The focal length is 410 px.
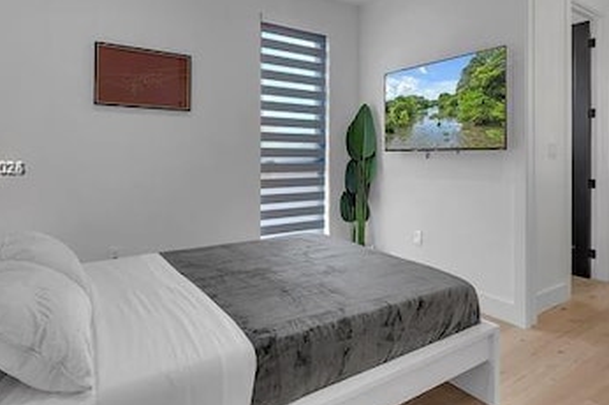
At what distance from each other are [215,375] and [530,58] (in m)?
2.68

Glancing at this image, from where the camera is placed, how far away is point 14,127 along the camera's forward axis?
2.92m

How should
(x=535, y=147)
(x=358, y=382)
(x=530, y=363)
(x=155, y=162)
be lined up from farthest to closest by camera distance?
1. (x=155, y=162)
2. (x=535, y=147)
3. (x=530, y=363)
4. (x=358, y=382)

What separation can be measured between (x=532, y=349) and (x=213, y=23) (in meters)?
3.37

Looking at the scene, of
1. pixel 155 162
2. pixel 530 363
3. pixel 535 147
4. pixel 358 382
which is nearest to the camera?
pixel 358 382

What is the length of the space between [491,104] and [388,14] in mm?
1568

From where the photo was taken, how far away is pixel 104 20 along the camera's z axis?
121 inches

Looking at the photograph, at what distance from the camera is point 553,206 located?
9.98 feet

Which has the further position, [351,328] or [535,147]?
[535,147]

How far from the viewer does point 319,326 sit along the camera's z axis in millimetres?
1560

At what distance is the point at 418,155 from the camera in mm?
3554

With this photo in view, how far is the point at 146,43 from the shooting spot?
127 inches

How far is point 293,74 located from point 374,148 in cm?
106

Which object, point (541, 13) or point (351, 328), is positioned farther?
point (541, 13)

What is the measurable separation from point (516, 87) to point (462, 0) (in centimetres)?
88

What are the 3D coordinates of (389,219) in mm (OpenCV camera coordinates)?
(869, 144, 3948)

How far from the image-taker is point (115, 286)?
2043mm

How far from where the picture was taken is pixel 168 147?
11.1 feet

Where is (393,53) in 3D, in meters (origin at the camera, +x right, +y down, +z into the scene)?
(0.87, -1.43, 3.70)

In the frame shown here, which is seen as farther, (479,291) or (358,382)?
(479,291)

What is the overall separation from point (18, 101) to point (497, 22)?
3332 mm

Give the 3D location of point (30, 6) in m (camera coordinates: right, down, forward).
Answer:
(-1.77, -1.32, 2.88)

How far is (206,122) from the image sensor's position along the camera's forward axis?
3.49 metres
